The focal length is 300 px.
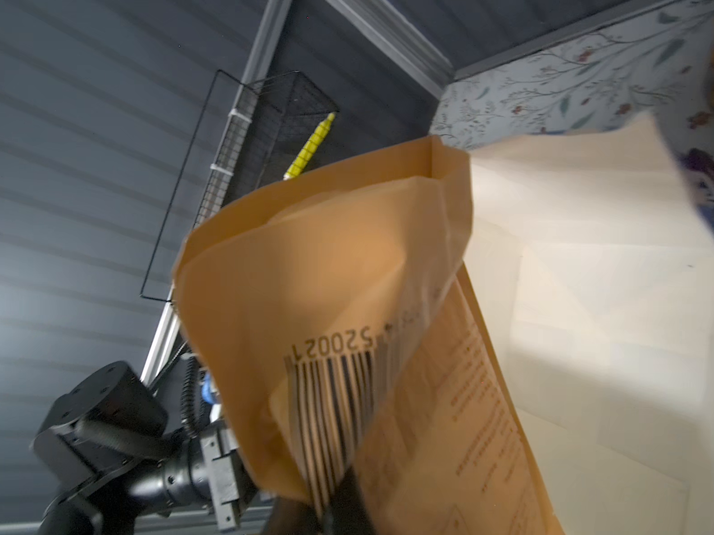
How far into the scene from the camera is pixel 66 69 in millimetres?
366

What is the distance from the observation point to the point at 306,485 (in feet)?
0.212

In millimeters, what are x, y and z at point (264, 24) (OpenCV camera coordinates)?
(-154, -376, 477)

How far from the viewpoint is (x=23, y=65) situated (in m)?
0.342

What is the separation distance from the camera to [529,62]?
527mm

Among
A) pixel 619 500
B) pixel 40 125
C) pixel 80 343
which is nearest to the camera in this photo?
pixel 619 500

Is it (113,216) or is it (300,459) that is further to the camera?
(113,216)

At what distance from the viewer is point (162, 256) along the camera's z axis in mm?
477

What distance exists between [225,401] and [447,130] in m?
0.661

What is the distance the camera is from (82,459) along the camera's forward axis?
200mm

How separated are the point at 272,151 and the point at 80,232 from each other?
0.322 metres

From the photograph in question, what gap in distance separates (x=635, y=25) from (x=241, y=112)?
0.544m

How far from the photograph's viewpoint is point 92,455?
19.9cm

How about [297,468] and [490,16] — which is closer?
[297,468]

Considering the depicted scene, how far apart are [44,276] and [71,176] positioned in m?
0.146

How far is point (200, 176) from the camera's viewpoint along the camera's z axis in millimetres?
483

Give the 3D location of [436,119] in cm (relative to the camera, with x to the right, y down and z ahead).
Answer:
(16.4, -29.7, 66.3)

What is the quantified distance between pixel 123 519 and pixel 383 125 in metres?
0.691

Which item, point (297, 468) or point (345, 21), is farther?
point (345, 21)

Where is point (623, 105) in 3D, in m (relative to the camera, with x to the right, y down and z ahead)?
(0.321, -0.185, 0.409)

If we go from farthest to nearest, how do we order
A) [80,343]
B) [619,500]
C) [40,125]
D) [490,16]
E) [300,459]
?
[490,16]
[80,343]
[40,125]
[619,500]
[300,459]

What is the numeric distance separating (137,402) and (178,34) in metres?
0.493

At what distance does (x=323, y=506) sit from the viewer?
6.2cm
